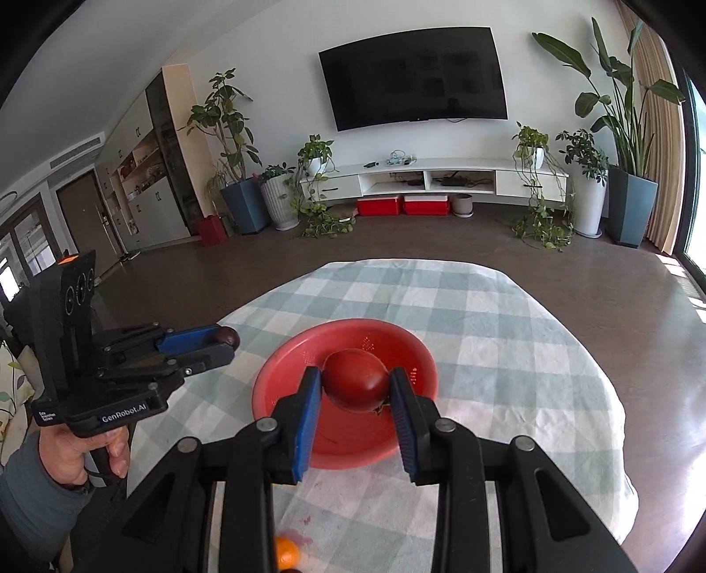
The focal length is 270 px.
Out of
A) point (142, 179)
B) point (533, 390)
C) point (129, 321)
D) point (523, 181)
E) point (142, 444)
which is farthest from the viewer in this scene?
point (142, 179)

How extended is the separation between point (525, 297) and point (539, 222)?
1.485m

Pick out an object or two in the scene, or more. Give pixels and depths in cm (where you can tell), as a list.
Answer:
- bowl (274, 388): 29.3 cm
- small orange fruit (286, 552)

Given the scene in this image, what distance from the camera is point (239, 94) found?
1.914 meters

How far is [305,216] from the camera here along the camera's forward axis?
242.9 centimetres

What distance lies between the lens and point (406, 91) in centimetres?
152.0

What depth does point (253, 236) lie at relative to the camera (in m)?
2.503

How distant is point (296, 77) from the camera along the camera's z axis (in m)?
1.692

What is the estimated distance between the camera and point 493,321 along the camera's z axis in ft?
1.188

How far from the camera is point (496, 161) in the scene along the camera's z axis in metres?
1.563

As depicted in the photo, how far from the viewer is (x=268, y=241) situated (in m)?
2.288

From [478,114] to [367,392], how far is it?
213.9 centimetres

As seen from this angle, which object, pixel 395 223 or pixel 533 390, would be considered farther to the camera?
pixel 395 223

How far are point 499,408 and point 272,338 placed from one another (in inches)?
13.88

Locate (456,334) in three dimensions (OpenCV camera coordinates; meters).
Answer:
(0.145, 0.040, 0.361)

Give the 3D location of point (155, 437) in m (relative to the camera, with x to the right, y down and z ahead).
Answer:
(-0.300, 0.199, 0.291)

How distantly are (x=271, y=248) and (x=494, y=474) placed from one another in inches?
88.64

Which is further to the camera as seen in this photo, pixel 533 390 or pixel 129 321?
pixel 129 321
